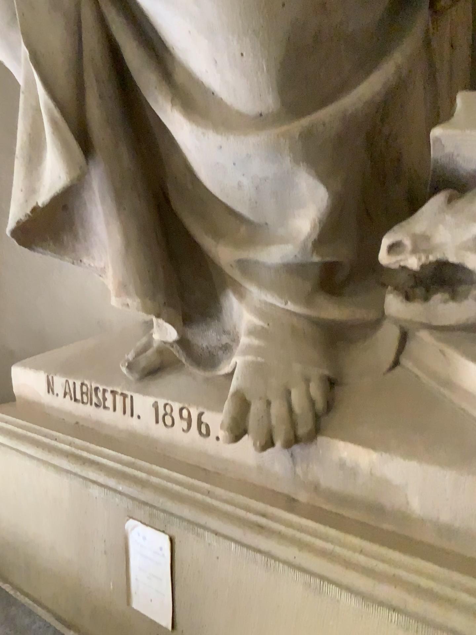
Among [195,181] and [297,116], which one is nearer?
[297,116]

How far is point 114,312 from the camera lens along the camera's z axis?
242cm

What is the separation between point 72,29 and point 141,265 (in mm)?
470

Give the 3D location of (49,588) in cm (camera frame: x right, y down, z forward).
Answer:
(-51, 73, 142)

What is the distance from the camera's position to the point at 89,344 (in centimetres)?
159

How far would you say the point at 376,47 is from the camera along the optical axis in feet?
3.29

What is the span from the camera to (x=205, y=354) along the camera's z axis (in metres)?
1.25

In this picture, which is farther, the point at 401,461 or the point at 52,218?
the point at 52,218

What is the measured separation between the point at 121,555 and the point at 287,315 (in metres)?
0.67

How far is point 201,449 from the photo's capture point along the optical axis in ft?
3.76

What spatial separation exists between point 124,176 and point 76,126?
138 mm

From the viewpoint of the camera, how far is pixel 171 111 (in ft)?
3.12

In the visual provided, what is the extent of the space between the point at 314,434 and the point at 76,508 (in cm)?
69

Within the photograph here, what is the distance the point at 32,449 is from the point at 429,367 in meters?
1.05

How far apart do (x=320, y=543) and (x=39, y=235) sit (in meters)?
0.84

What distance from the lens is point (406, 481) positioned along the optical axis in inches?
33.5

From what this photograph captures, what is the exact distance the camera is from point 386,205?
1168 millimetres

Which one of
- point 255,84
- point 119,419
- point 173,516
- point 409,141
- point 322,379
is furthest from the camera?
point 119,419

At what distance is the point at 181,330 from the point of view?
3.86 feet

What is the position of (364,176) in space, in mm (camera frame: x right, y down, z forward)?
(274, -304, 1159)

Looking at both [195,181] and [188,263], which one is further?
[188,263]

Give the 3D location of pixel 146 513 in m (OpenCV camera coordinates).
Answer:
(-0.20, 0.42, 1.14)

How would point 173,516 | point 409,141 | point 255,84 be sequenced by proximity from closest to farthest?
point 255,84, point 173,516, point 409,141
